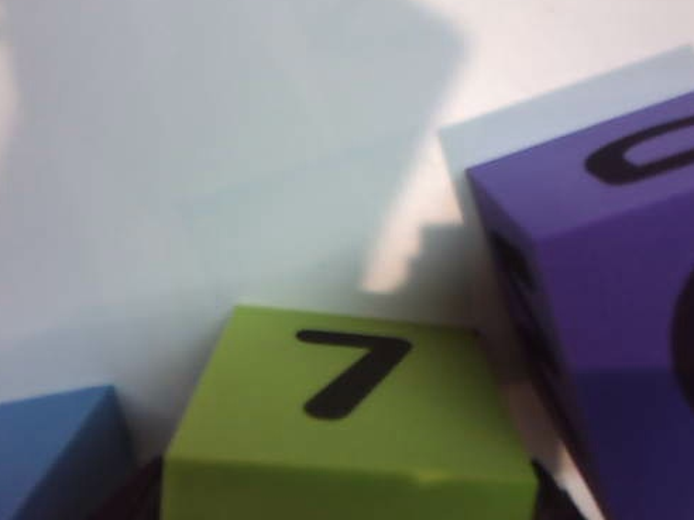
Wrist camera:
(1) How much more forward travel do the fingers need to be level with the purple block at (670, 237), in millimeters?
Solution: 5 millimeters
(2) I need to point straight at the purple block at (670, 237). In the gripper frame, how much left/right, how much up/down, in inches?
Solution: right: 1.6 inches, up: 1.6 inches
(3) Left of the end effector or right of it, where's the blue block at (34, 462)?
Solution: left
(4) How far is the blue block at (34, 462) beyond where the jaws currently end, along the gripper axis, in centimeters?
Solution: 1.0 centimeters
